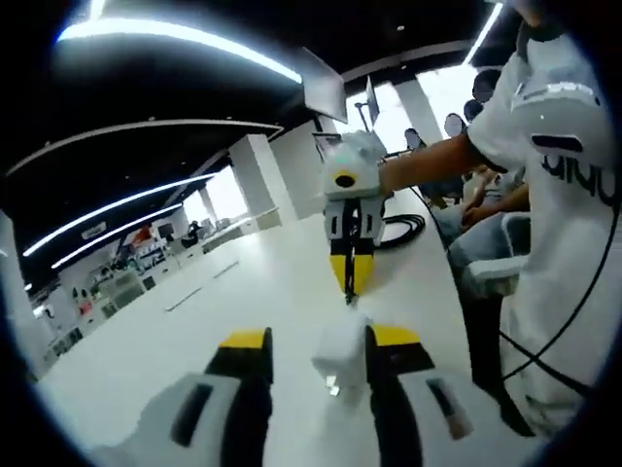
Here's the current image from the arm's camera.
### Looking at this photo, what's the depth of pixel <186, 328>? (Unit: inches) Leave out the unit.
11.4

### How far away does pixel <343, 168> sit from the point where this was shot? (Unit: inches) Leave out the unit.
9.2

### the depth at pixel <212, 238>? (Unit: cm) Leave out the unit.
289.7

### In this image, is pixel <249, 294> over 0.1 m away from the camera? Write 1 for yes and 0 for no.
1

